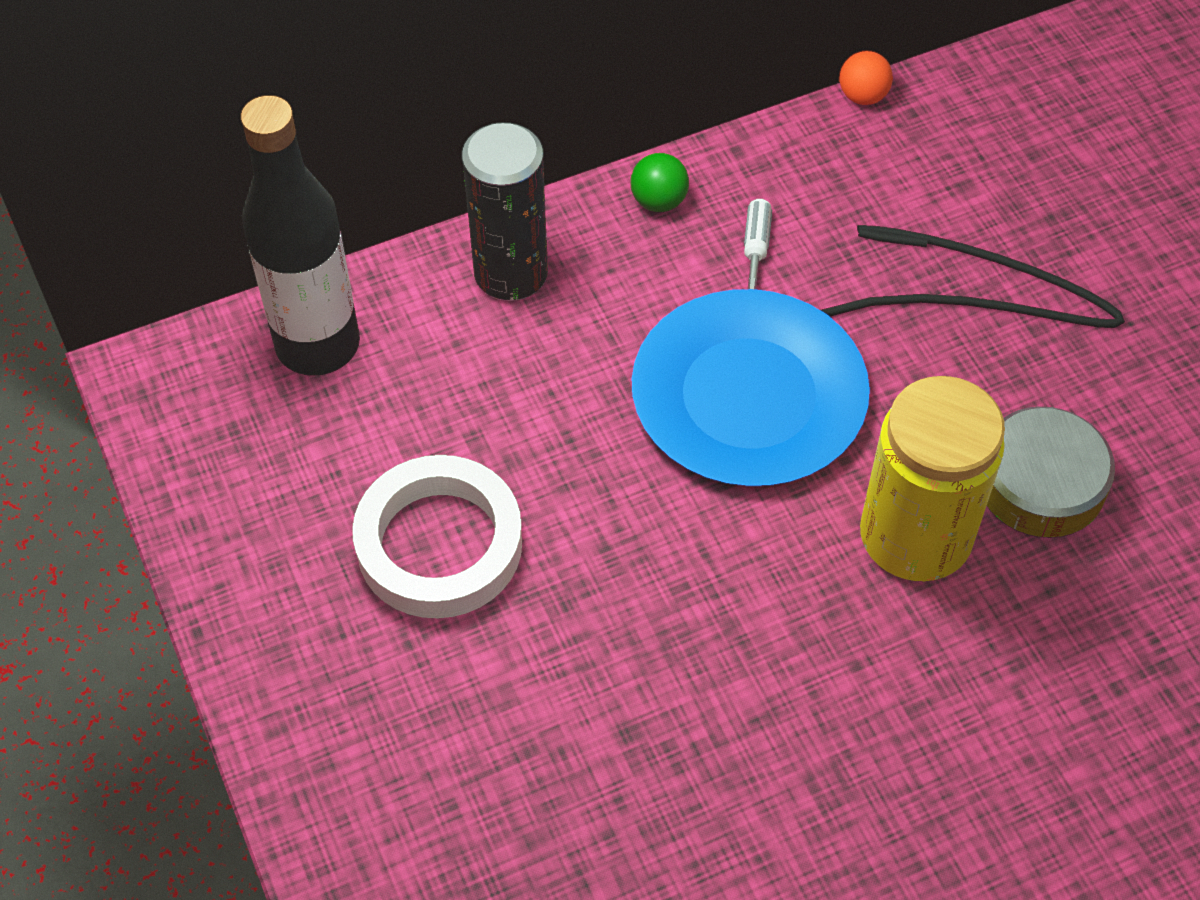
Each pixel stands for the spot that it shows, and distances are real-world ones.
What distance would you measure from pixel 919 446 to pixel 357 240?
93.6 centimetres

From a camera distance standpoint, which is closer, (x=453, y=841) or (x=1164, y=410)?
(x=453, y=841)

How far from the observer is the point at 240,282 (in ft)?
6.184

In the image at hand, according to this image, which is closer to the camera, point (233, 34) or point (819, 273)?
point (819, 273)

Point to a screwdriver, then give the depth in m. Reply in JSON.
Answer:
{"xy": [757, 236], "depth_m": 1.346}

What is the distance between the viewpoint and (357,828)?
3.698 feet

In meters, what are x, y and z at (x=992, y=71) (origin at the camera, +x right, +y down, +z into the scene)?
(0.303, -0.292, 1.453)

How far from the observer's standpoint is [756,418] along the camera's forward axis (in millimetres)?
1278

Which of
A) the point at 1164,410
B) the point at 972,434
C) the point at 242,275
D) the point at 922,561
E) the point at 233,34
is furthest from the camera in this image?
the point at 242,275

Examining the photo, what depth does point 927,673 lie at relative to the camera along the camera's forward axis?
3.872 feet

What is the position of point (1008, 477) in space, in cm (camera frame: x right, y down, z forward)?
(26.4, 1.8, 121.6)

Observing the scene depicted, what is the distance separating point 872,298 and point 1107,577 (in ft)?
0.848

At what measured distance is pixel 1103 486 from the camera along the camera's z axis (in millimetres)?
1212

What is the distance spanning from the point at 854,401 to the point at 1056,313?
16.8 cm

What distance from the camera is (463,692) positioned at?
1.174 m

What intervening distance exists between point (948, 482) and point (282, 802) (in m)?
0.443

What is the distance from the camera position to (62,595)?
1904mm

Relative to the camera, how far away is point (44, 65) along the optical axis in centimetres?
156.1
